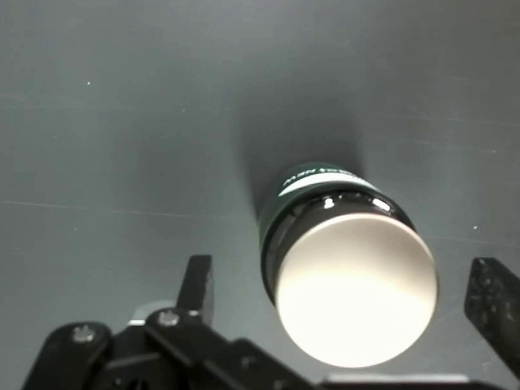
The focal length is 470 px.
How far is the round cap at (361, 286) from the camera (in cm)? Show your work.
True span ≈ 5.5 cm
Opposite edges: (283, 326), (430, 253)
Span in pixels = √((430 - 283)² + (326 - 253)²) = 164 px
Depth = focal length · true span / span in pixels = 470 · 5.5 / 164 = 15.8 cm
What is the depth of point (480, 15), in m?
0.245
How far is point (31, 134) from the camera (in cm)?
25.9
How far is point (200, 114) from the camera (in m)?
0.256
